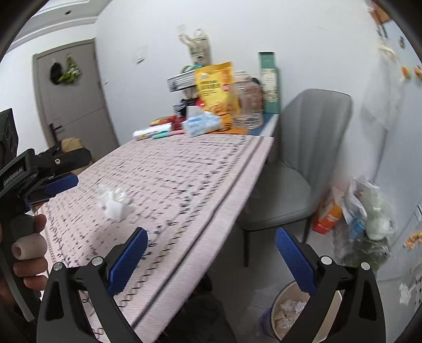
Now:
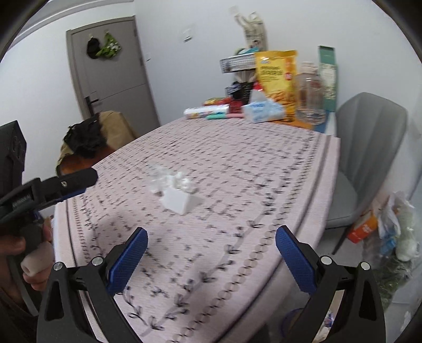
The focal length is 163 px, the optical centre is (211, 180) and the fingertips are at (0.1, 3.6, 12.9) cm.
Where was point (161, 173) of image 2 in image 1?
[104, 190]
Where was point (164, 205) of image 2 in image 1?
[107, 215]
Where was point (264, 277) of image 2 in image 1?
[173, 264]
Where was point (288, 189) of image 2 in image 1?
[205, 191]
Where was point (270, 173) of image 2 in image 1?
[192, 180]
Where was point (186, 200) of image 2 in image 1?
[121, 210]
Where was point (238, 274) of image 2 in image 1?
[154, 262]
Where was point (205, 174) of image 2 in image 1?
[140, 188]
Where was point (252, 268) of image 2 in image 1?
[165, 256]
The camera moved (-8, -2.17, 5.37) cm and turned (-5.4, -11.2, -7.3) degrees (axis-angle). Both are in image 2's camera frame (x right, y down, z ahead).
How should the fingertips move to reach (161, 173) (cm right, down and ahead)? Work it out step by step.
In image 1: (104, 190)
Lens distortion: too large to triangulate
Estimated depth ≈ 27.3 cm
Right of the camera ≈ -8.6 cm
Down from the camera ≈ -1.3 cm
From the fingertips = (right, down, depth) - fingertips = (-8.6, -1.3, 27.3) - (0.1, 3.6, 12.9) = (-8.7, -4.9, 14.4) cm
Between the fingers? no
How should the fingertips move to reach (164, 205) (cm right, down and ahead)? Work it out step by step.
In image 1: (107, 215)
Lens distortion: too large to triangulate
Estimated depth ≈ 25.9 cm
Right of the camera = (x - centre x) · depth / focal length = (164 - 211) · 25.9 / 163 = -7.5 cm
Down from the camera = (y - centre y) · depth / focal length = (205 - 180) · 25.9 / 163 = 4.0 cm
From the fingertips = (right, down, depth) - fingertips = (-7.5, 4.0, 25.9) - (0.1, 3.6, 12.9) = (-7.6, 0.4, 13.0) cm
Between the fingers? no
